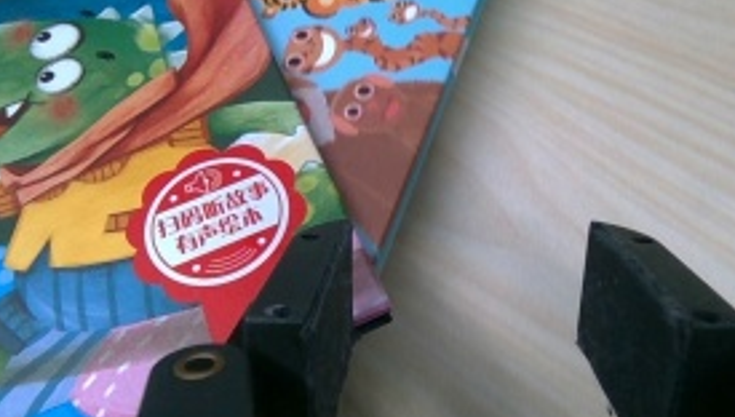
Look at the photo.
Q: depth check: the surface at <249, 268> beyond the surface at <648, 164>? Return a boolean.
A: false
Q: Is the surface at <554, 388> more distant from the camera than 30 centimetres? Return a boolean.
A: false
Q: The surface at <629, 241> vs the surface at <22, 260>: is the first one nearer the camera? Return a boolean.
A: true
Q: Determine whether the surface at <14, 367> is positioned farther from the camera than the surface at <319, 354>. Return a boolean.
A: true
